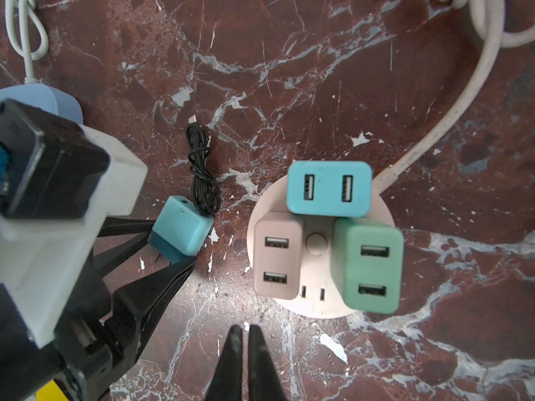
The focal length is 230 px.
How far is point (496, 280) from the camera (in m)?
0.161
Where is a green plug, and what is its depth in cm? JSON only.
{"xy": [371, 265], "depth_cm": 11.3}
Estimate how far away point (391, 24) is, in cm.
16.7
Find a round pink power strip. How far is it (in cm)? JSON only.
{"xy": [313, 304], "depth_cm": 16.4}
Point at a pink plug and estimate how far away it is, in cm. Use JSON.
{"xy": [277, 259], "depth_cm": 12.3}
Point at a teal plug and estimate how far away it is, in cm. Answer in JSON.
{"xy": [328, 188], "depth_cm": 11.5}
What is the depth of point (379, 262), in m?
0.112
